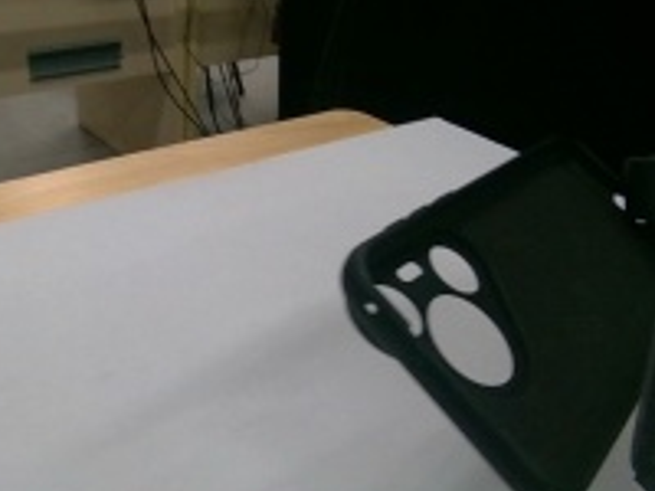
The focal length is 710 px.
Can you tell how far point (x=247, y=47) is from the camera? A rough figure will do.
175 cm.

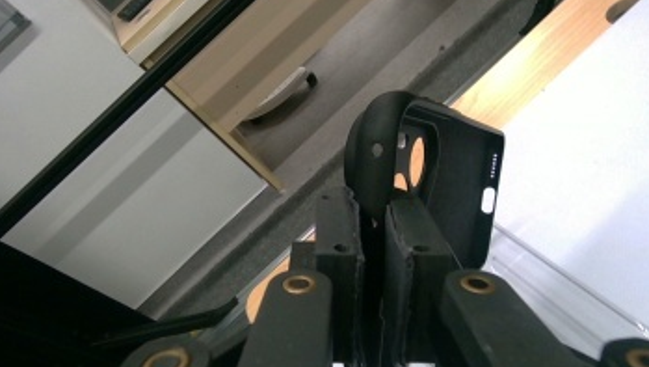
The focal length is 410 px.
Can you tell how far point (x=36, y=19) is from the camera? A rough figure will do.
100 cm.

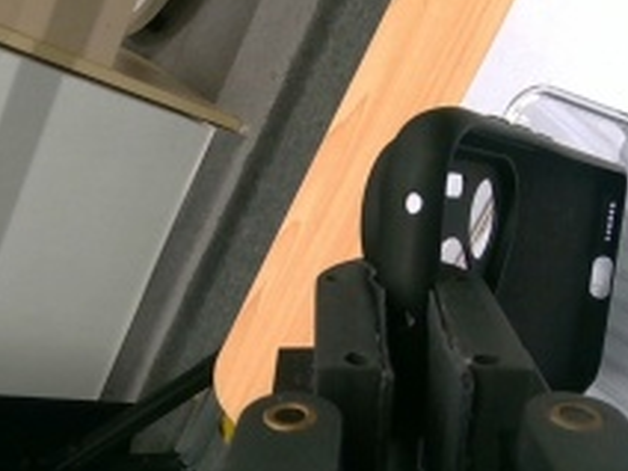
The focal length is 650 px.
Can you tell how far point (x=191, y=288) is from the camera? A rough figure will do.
152 cm.

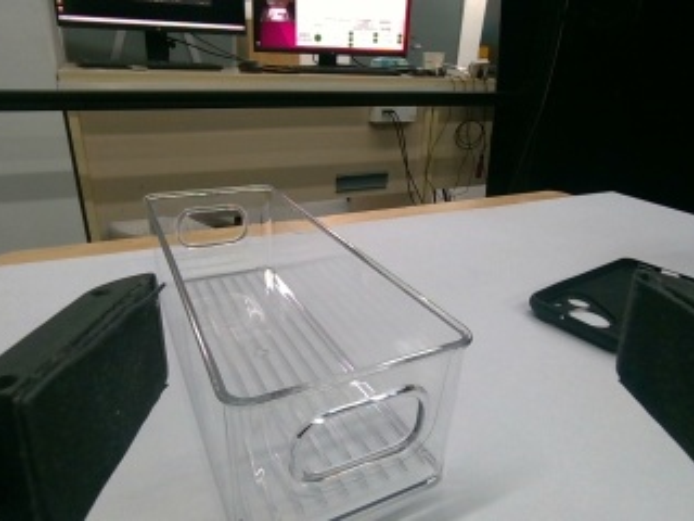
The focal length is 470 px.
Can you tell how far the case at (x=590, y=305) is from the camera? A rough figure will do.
38 cm.

